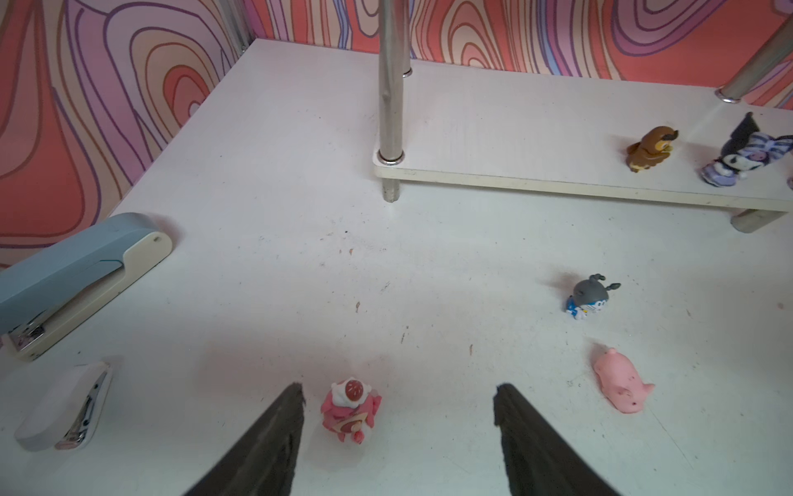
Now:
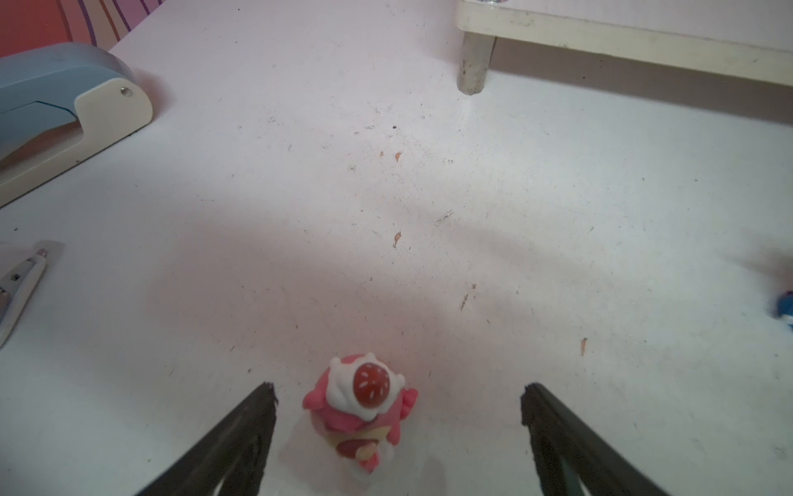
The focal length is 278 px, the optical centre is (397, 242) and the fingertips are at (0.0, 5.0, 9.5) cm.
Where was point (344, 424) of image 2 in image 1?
[343, 413]
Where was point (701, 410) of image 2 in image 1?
[532, 370]
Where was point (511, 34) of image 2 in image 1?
[406, 177]
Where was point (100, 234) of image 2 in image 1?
[148, 344]
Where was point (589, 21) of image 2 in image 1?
[444, 172]
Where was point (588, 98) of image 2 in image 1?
[463, 195]
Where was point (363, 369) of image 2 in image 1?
[349, 383]
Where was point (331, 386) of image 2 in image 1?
[334, 395]
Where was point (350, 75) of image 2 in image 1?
[310, 198]
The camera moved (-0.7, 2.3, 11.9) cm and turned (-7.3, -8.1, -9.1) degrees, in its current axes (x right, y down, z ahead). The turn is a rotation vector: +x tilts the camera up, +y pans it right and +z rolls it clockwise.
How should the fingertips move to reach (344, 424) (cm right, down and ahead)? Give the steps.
Match in image 1: (343, 413)
Lens distortion: small, but non-square pixels can throw off triangulation
Estimated depth ~ 9.9 cm
Right of the camera ~ -1.9 cm
Down from the camera ~ 6.0 cm
From the fingertips = (right, down, depth) - fingertips = (-1.9, 6.0, 9.9) - (0.0, 5.0, 9.5) = (-1.9, 1.0, 0.4) cm
Between the fingers? maybe
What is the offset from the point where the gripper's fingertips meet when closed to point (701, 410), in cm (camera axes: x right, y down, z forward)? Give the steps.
Match in image 1: (532, 370)
Lens distortion: small
With the camera's turn undone = (532, 370) rotated by (7.3, 8.1, 9.1) degrees = (555, 360)
Disparity in x = 555 - 701 = -146 px
Pixels from centre = 555 - 397 = 158 px
Depth = (focal length * move right - pixels from centre * move ahead) / disparity = (278 * (-0.7) - 158 * 11.9) / (-146) = (-194.6 - 1880.2) / (-146) = -2074.8 / (-146) = 14.2 cm
Right of the camera ~ 15.6 cm
Down from the camera ~ 8.0 cm
From the fingertips = (right, down, depth) - fingertips = (15.6, 8.0, 14.2) - (0.0, 5.0, 9.5) = (15.6, 3.0, 4.7) cm
Between the fingers? no
